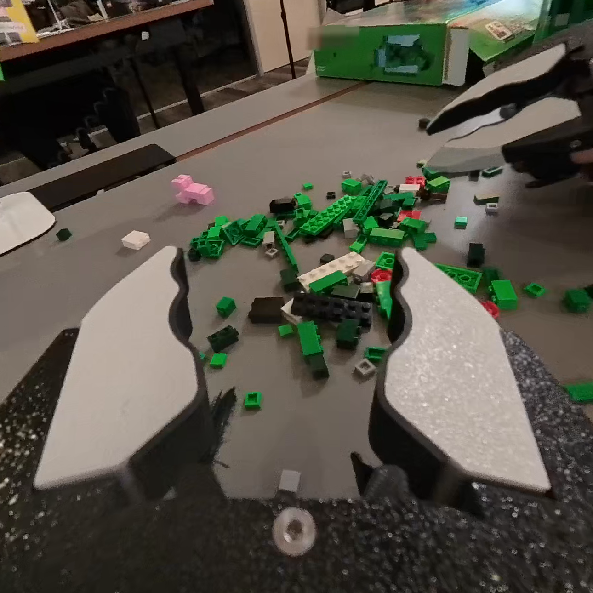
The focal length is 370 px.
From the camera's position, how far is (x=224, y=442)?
0.602 ft

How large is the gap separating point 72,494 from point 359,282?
8.04 inches

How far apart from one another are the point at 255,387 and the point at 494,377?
0.469ft

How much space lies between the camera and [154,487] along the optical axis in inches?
2.72

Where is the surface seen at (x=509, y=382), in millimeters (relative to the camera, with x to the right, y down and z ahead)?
(43, 17, 78)

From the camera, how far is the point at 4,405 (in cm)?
7.1

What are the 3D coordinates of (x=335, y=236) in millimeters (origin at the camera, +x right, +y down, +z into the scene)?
(30, -49, 290)

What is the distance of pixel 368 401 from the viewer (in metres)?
0.186

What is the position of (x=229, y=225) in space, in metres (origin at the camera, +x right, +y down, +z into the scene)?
(-0.056, -0.060, 0.302)

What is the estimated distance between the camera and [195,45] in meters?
3.566

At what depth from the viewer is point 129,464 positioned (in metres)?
0.062

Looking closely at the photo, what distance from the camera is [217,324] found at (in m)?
0.242

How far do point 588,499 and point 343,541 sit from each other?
0.130ft

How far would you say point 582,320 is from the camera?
0.653 feet

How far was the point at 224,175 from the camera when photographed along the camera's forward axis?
0.413m
